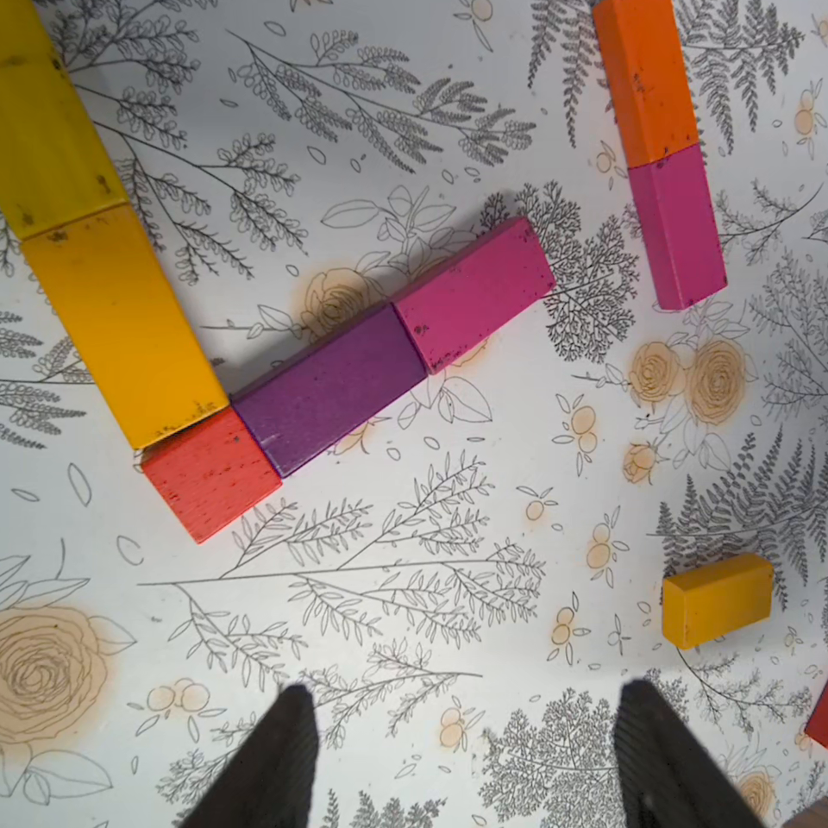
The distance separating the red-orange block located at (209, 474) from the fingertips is 0.116 m.
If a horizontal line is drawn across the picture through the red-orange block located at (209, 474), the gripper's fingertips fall below it.
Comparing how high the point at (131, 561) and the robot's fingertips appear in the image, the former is higher.
